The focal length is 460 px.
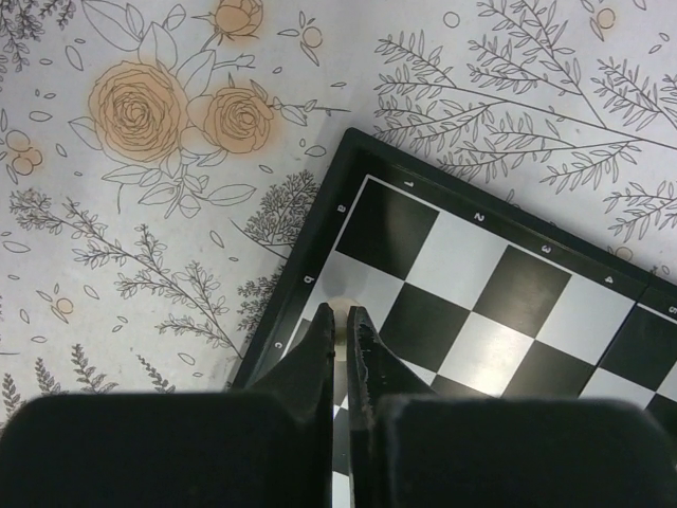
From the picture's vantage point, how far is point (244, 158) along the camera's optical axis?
0.627ft

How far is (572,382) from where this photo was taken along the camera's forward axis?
0.654 ft

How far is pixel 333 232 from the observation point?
0.598 ft

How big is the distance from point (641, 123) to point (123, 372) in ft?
0.835

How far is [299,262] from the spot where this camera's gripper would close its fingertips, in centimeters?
4.4

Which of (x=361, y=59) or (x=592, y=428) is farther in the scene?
(x=361, y=59)

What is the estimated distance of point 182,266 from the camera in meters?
0.202

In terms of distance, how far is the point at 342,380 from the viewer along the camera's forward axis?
8.4 centimetres

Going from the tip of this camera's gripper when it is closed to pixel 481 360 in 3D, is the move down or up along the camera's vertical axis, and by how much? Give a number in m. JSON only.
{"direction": "down", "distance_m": 0.026}

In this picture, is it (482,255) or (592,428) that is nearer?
(592,428)

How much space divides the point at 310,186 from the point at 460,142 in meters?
0.066

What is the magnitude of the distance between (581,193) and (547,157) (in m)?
0.023

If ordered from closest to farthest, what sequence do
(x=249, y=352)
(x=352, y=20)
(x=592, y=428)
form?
(x=592, y=428)
(x=352, y=20)
(x=249, y=352)

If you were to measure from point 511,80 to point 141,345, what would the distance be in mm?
198

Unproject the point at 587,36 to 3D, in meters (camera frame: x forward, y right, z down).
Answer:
(0.181, 0.100, -0.087)

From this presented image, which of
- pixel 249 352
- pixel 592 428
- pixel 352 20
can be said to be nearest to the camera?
pixel 592 428

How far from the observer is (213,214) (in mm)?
197

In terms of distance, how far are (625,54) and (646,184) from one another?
5.5cm

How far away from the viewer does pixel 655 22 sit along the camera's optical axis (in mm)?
180

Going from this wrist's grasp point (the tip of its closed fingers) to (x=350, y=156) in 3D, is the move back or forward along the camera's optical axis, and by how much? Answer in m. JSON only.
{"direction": "forward", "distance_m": 0.027}

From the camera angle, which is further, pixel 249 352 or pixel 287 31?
pixel 249 352

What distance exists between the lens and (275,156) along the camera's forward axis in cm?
19.1

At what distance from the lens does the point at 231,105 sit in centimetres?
18.6

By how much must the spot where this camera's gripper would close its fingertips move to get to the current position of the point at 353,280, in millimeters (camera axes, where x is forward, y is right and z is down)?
(38, 4, -9)

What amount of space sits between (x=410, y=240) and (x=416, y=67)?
0.229 feet

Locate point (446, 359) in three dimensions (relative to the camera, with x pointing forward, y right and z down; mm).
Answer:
(196, 47, 45)

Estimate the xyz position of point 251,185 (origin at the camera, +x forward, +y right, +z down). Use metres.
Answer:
(0.194, -0.037, -0.029)
